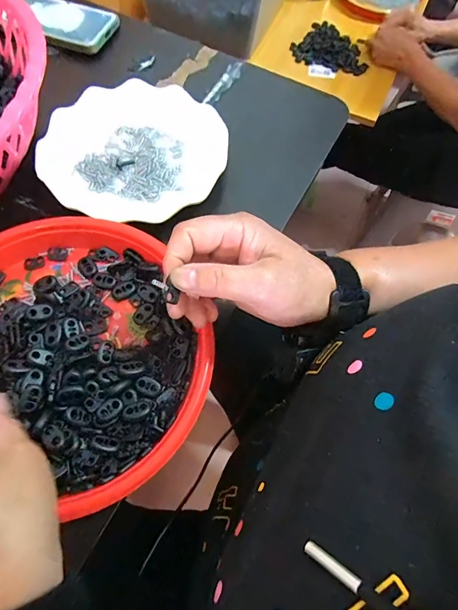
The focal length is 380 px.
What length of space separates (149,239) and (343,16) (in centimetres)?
90.0

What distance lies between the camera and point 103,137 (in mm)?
408

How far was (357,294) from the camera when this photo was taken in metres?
0.27

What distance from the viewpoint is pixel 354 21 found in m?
0.91

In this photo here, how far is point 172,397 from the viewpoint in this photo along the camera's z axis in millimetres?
296

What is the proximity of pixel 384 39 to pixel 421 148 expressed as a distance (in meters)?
0.24

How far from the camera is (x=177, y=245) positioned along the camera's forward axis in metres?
0.25

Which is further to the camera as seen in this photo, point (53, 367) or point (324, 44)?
point (324, 44)

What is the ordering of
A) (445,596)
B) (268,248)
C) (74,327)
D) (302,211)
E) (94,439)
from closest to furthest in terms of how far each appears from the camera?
(445,596)
(268,248)
(94,439)
(74,327)
(302,211)

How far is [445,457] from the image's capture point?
6.41 inches

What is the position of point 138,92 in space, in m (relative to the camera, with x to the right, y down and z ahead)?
(-0.100, -0.233, 0.418)

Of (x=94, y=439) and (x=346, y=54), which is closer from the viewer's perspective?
(x=94, y=439)

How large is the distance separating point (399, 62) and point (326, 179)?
45.8 centimetres

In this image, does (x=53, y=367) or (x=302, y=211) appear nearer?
(x=53, y=367)

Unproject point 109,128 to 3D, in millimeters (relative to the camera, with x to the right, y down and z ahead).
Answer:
(-131, -192, 413)

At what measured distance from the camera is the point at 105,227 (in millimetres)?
341

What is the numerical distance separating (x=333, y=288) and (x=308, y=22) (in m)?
0.91

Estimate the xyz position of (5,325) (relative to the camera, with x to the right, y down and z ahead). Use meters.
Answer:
(-0.188, 0.017, 0.310)

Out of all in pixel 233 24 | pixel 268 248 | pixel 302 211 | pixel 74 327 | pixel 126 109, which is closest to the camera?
pixel 268 248

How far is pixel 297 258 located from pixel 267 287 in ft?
0.11

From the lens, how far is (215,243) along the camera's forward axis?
0.25 metres

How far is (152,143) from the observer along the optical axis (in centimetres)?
41.1

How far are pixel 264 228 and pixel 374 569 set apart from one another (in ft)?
0.63
